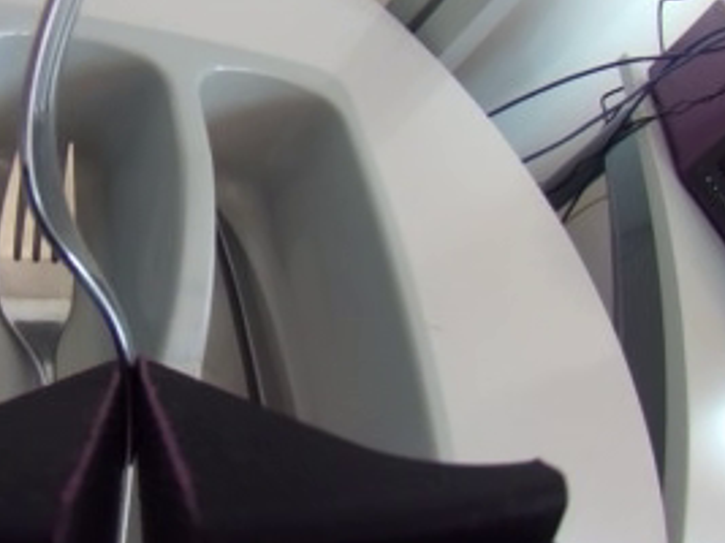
the surface at (137, 175) depth value:
17 centimeters
farther one between the surface at (460, 17) and the surface at (430, 207):
The surface at (460, 17)
depth of the surface at (500, 221):
36 centimeters
distance from camera to the surface at (370, 237):
19 centimeters
the surface at (568, 123) ↔ the surface at (500, 221) distance:
69 centimeters
distance from camera to the surface at (568, 123):
96 centimeters
the surface at (1, 112) ↔ the surface at (370, 237) distance:
12 centimeters
the surface at (1, 112) camera depth:
14 centimeters
